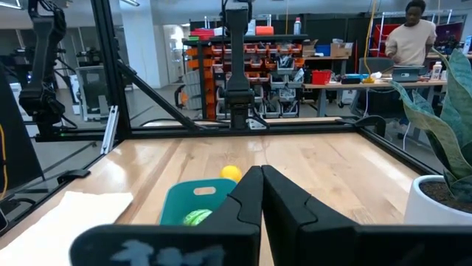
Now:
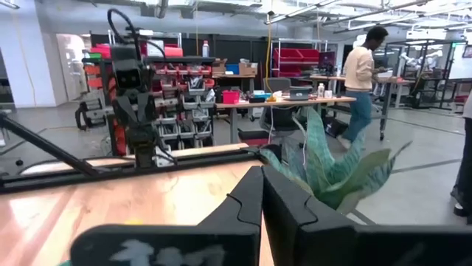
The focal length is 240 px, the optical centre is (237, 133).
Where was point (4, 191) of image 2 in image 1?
[131, 136]
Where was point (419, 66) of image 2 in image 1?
out of view
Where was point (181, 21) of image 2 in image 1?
[271, 2]
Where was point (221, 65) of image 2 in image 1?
[311, 45]
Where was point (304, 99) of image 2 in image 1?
[411, 81]
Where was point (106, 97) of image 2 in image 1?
[201, 76]
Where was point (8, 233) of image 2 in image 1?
[135, 165]
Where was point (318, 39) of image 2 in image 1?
[438, 9]
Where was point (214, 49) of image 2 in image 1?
[305, 30]
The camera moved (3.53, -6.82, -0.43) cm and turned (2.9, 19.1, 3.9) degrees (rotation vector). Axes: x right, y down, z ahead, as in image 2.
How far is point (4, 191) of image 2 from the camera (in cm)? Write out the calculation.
Same point in image 1: (131, 136)
Lens distortion: small
Without the rotation = (131, 136) rotated by (-2.9, -19.1, -3.9) degrees = (14, 163)
Shift in y = 163 - 191 = -28 px
Pixels from centre = 163 - 133 = 30 px
Depth = (focal length * move down - pixels from centre * move ahead) / shift = (240 * (-6.82) - 30 * (-0.43)) / (-28) = (-1636.8 - (-12.9)) / (-28) = -1623.9 / (-28) = 58.0 cm
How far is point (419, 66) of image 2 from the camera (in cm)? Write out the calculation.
Same point in image 1: out of view, so can't triangulate
Estimated depth ~ 481.4 cm
